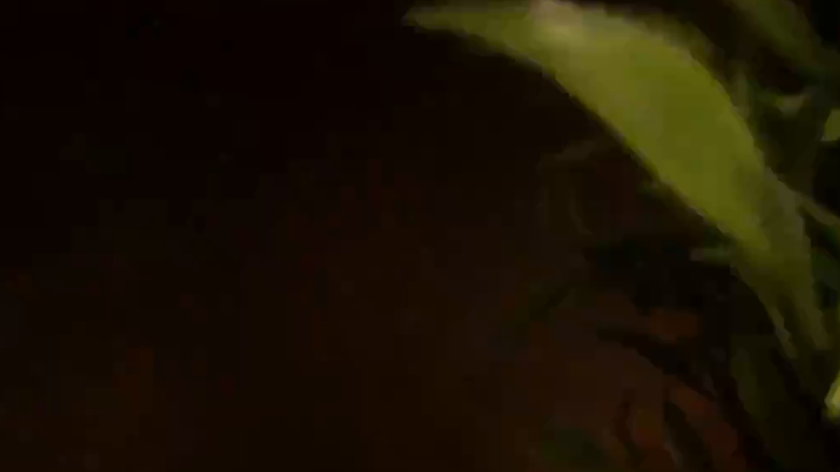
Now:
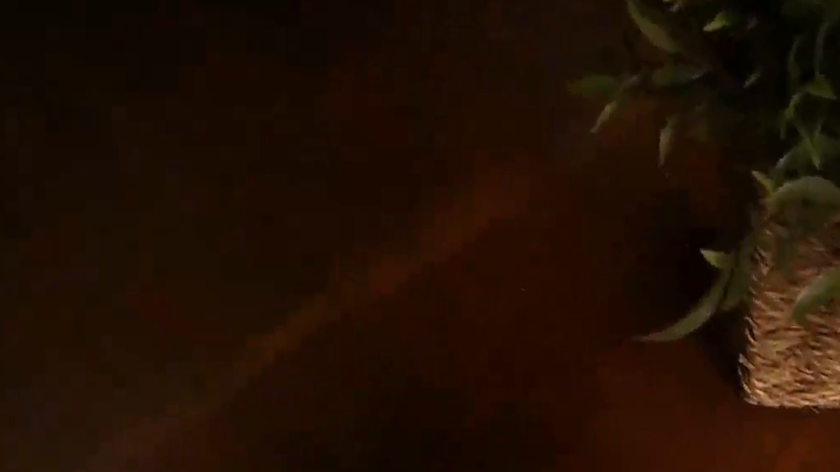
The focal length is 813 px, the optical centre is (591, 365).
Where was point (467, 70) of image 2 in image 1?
[371, 377]
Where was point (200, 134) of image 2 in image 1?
out of view
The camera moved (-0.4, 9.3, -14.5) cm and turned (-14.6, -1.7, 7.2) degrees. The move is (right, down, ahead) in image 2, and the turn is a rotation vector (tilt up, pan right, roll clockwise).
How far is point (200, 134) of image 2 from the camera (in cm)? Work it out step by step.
Same point in image 1: out of view, so can't triangulate
Estimated depth ≈ 31.7 cm
